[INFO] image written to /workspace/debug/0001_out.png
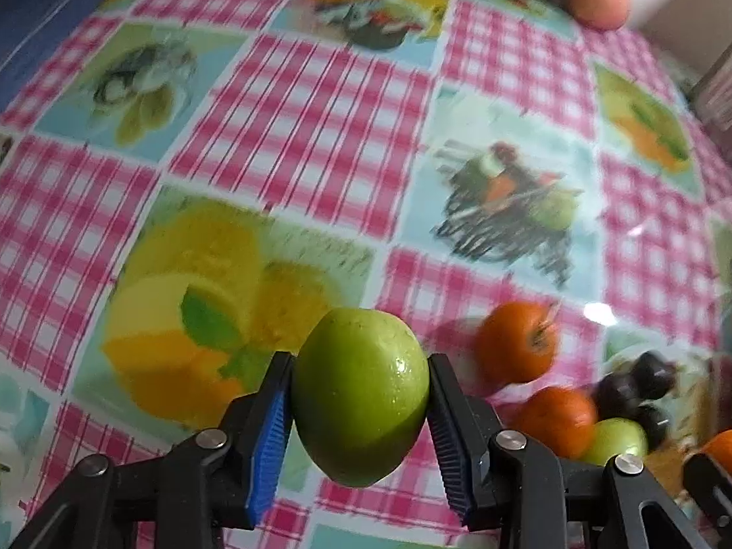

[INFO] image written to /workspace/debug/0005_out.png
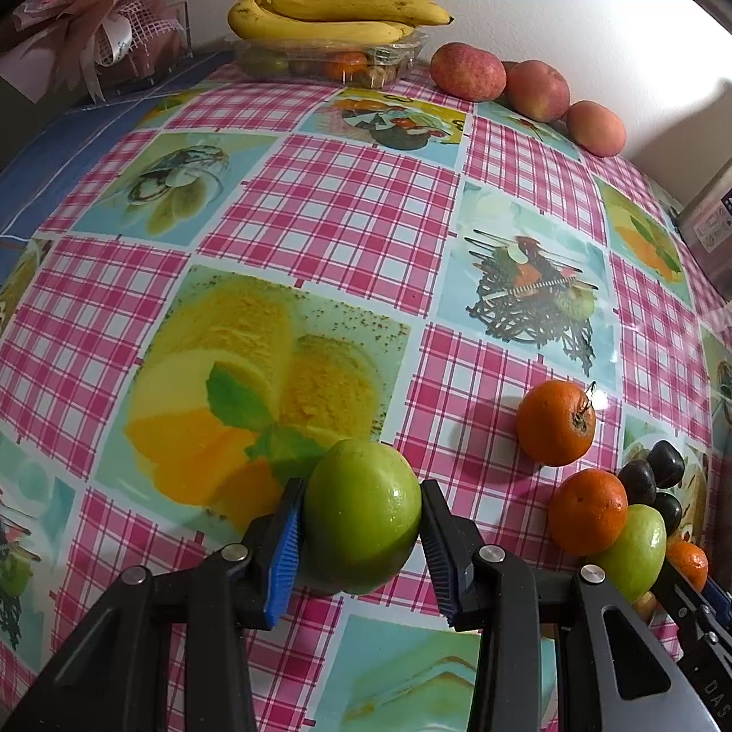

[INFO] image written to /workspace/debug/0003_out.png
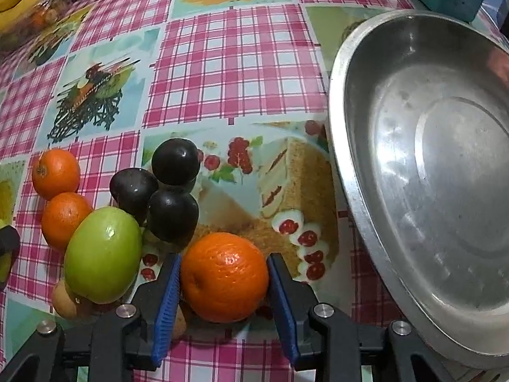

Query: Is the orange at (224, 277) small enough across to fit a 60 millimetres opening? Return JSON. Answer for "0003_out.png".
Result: {"answer": true}
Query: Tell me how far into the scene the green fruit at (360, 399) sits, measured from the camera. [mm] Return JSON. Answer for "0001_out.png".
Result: {"answer_mm": 88}
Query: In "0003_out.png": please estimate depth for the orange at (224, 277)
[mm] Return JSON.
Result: {"answer_mm": 96}
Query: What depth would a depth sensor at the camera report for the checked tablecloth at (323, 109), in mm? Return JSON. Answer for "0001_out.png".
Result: {"answer_mm": 215}
